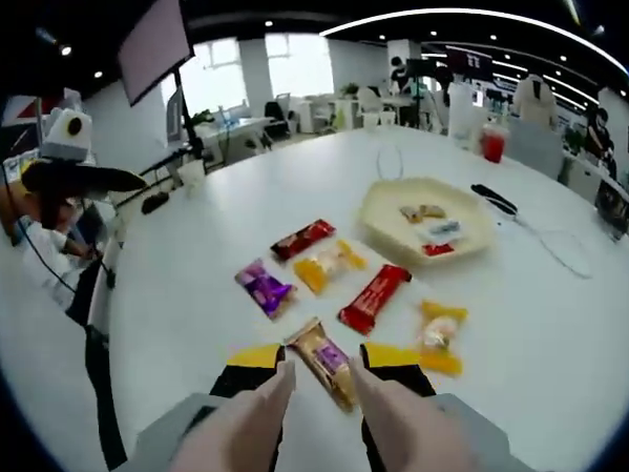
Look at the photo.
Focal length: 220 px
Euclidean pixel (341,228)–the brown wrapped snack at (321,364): 8.1 inches.
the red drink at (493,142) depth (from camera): 19.4 inches.
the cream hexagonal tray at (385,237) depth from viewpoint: 10.3 inches.
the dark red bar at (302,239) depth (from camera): 11.6 inches.
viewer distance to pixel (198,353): 7.2 inches.
